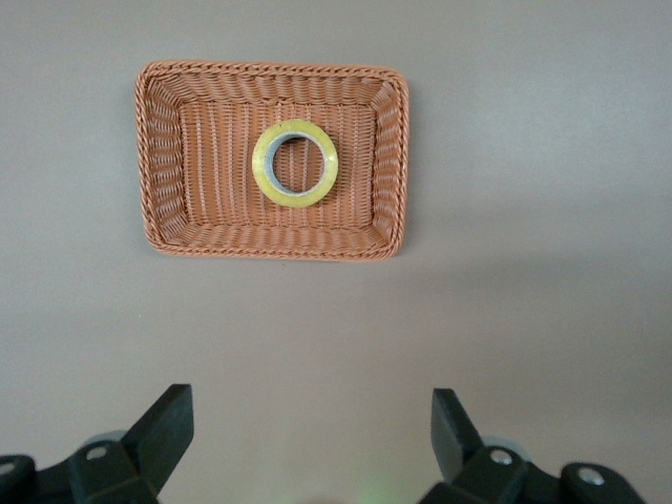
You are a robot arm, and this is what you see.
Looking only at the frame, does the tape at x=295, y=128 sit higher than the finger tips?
Yes.
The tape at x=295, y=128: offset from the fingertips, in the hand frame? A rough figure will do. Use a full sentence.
The fingertips need to go 5 cm left, 20 cm up and 39 cm forward.
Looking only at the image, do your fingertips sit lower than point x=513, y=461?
No.
